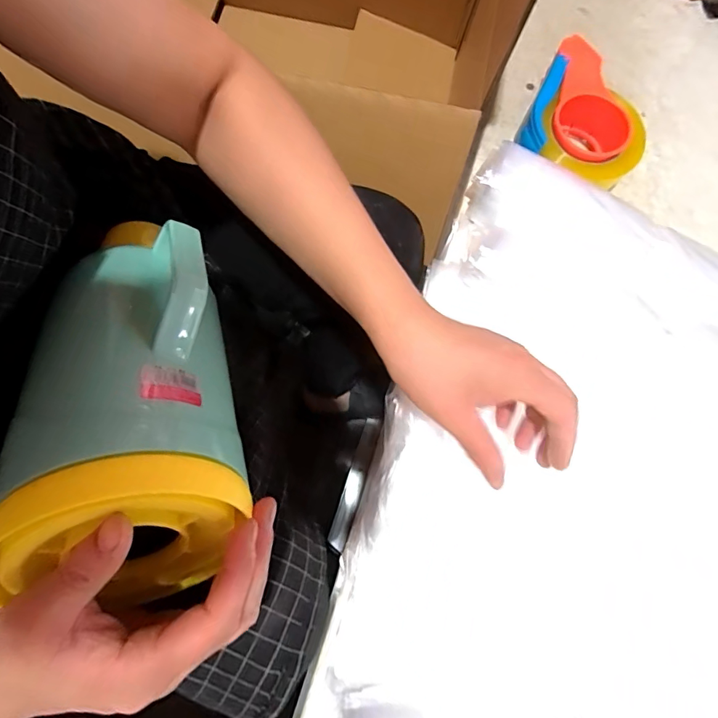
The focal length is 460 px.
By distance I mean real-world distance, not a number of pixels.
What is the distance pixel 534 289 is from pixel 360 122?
0.248m

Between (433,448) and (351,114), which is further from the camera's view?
(351,114)

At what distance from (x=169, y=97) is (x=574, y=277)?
1.179ft

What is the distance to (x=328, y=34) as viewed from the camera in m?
0.849

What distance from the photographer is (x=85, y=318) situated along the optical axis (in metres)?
0.288

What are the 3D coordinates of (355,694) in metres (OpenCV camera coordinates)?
(-0.003, 0.235, 0.362)

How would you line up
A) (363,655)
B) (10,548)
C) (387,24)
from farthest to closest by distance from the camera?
(387,24) > (363,655) > (10,548)

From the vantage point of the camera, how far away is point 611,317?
401 mm

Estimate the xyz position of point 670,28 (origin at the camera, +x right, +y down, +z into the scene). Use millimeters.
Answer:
(403, -428, 546)

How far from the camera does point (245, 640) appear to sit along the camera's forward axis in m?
0.313

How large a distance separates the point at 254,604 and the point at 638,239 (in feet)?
1.406

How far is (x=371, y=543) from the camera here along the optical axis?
38.6cm

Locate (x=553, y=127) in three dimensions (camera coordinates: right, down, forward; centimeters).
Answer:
(20.3, -24.3, 45.1)

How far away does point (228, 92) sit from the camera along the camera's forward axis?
28.0cm

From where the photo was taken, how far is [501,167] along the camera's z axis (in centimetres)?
43.2

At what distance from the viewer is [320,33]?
852 millimetres

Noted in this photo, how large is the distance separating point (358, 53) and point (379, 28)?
73 millimetres

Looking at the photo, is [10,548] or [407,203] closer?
[10,548]

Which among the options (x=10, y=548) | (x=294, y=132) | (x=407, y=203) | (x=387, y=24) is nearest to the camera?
(x=10, y=548)

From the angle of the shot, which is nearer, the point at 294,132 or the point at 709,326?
the point at 294,132

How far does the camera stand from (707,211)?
0.502m

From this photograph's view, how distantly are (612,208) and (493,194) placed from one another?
0.114m

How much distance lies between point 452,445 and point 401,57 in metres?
0.828
